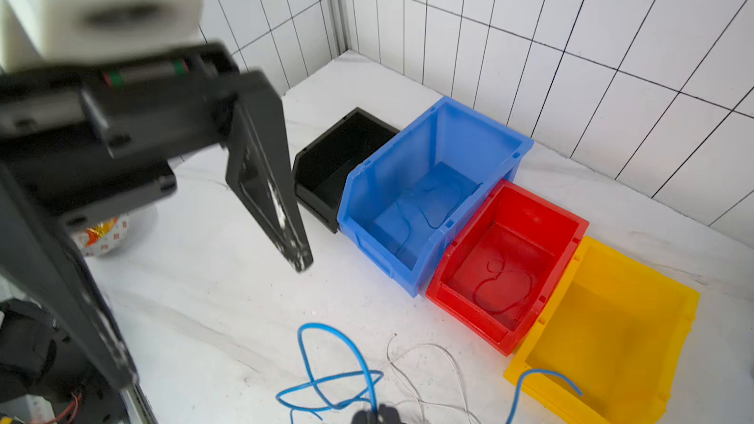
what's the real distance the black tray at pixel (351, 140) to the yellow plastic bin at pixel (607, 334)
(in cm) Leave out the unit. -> 46.9
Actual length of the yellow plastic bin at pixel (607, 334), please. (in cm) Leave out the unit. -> 18.1
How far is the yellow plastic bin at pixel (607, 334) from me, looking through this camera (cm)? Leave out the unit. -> 39.9
